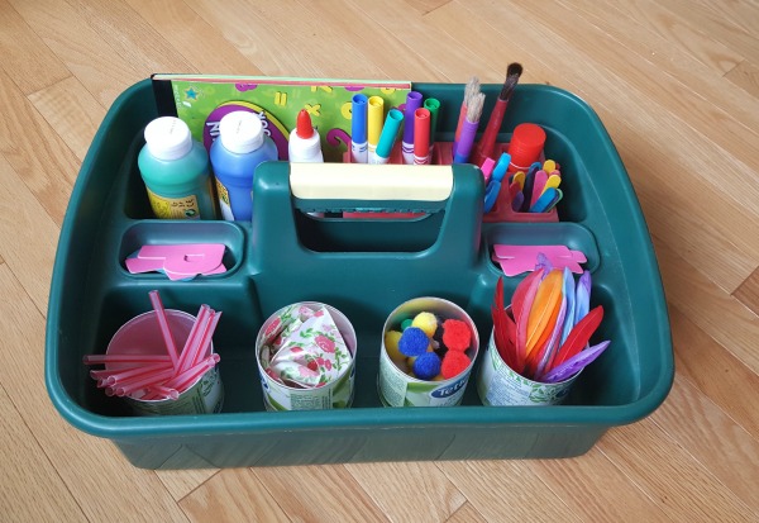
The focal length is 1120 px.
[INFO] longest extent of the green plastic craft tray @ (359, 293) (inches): 15.4
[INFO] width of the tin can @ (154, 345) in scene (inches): 2.6
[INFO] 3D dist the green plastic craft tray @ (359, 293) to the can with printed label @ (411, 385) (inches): 3.5
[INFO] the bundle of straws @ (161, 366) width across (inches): 3.4
